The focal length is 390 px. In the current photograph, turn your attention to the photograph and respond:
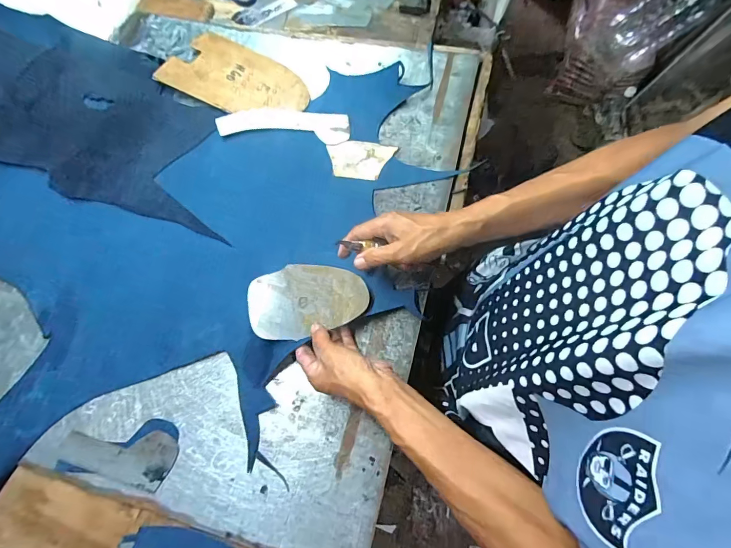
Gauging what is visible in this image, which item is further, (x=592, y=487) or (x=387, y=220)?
(x=387, y=220)

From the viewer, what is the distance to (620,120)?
5.231 ft

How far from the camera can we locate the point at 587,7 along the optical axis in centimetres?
167.9

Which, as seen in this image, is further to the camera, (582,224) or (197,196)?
(197,196)

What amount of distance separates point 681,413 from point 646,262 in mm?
94

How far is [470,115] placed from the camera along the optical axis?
0.61 m

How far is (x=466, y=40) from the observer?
103.9cm

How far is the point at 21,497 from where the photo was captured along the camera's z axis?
0.47 metres

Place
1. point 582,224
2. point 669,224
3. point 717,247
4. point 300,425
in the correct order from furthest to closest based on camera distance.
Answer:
point 300,425, point 582,224, point 669,224, point 717,247

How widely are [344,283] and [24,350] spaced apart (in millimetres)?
447

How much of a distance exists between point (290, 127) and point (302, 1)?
1.094 ft

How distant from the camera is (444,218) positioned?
1.412 ft

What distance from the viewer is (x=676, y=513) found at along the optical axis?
19.2cm

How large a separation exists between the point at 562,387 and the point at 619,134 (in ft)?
5.80

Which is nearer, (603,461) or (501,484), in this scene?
(603,461)

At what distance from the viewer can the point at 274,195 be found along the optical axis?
0.59 meters

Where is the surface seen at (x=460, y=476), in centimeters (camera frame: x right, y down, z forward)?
(8.5, 18.2, 34.6)

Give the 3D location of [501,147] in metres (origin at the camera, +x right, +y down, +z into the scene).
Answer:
(0.580, -0.536, 1.641)

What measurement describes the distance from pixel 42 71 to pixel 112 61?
0.384 feet

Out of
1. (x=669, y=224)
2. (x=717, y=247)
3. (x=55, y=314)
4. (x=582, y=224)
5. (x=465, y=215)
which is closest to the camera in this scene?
(x=717, y=247)

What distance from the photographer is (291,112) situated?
62.7 centimetres

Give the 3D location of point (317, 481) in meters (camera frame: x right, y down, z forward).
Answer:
(-0.057, 0.246, 0.456)

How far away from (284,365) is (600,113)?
169.7cm
